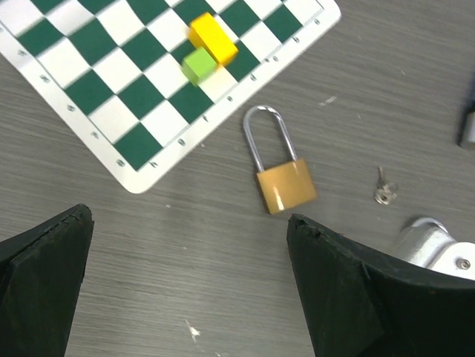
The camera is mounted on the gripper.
Query: Sweeping the brass padlock at pixel x=286, y=185 away from the small silver key at pixel x=387, y=190 means moving it which way in the image, left or right?
Result: Left
Query: A tight bounding box around the small silver key at pixel x=387, y=190 must grow to also include the brass padlock at pixel x=286, y=185. Which side edge has to be pushed outward, the right or left one?
Result: Left
